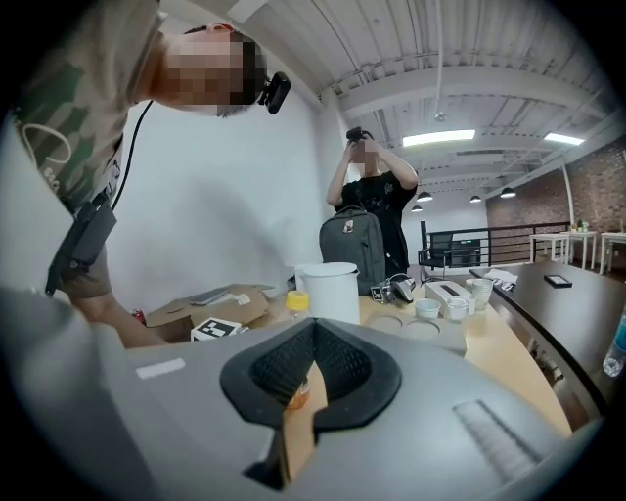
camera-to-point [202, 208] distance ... 51 centimetres
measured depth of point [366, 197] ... 83 centimetres
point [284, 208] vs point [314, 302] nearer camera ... Point [314, 302]
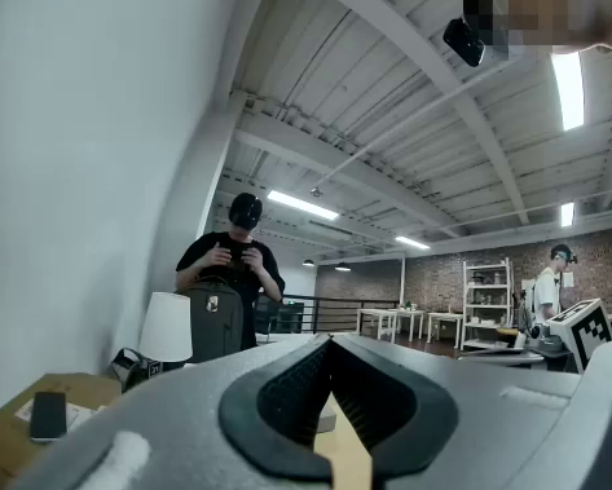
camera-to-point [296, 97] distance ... 170 centimetres
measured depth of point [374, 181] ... 259 centimetres
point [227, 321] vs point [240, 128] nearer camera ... Point [227, 321]
